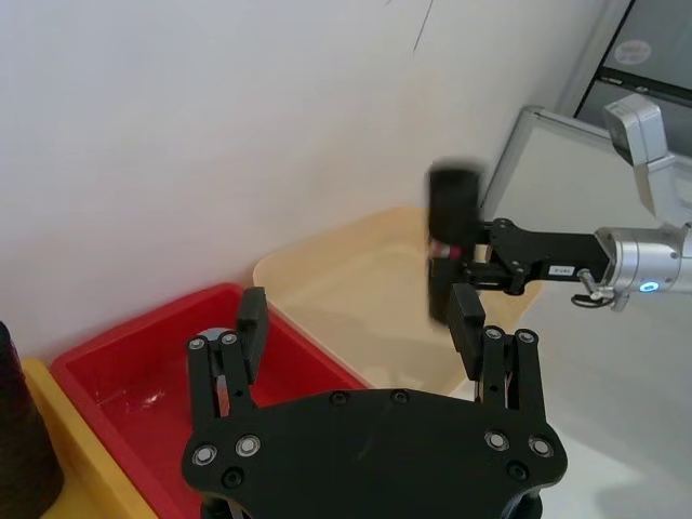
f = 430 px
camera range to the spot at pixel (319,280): 61 cm
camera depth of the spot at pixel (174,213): 37 cm
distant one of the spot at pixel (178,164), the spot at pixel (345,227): The spot at pixel (345,227)
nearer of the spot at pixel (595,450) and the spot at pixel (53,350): The spot at pixel (53,350)
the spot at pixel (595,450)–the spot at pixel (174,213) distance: 54 cm
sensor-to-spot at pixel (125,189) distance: 32 cm
